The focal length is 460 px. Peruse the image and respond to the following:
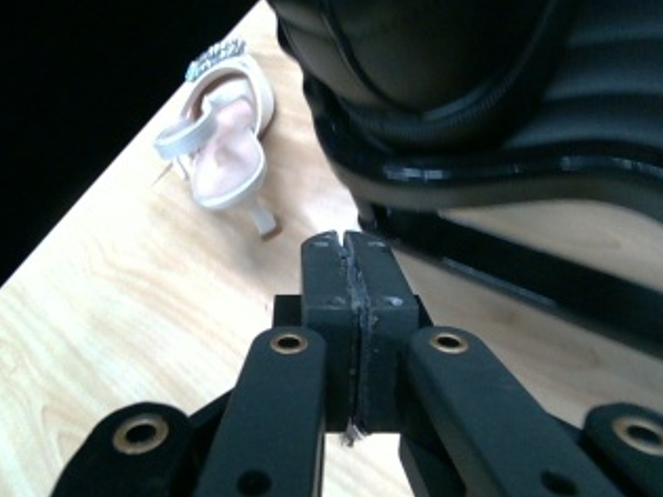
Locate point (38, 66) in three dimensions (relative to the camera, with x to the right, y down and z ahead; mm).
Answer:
(-358, -223, 534)

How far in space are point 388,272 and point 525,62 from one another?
99mm

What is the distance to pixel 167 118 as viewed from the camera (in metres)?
0.438

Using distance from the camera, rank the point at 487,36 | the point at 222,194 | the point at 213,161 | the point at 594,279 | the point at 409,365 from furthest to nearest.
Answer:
the point at 213,161
the point at 222,194
the point at 594,279
the point at 487,36
the point at 409,365

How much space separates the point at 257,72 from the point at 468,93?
0.920 feet

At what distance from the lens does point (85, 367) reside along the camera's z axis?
1.061ft

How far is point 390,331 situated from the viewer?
0.261 feet

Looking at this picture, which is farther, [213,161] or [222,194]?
[213,161]

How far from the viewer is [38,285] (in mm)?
383

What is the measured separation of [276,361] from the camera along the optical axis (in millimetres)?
67

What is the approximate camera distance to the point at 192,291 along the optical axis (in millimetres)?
325

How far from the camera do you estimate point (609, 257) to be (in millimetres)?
247

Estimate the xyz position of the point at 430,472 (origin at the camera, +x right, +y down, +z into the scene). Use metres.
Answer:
(0.014, 0.033, 0.068)

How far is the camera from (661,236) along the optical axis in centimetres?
24.4

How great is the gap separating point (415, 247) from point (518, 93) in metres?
0.131

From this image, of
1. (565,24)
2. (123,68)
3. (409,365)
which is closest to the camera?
(409,365)

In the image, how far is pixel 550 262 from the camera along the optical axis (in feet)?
0.807

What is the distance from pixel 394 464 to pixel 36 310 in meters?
0.315

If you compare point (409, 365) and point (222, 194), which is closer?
point (409, 365)

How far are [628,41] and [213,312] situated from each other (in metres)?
0.262

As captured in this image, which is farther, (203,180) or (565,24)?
(203,180)

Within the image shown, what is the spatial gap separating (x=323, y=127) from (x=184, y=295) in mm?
179

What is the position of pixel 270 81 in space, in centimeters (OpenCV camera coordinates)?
(-5.6, -15.2, 41.2)
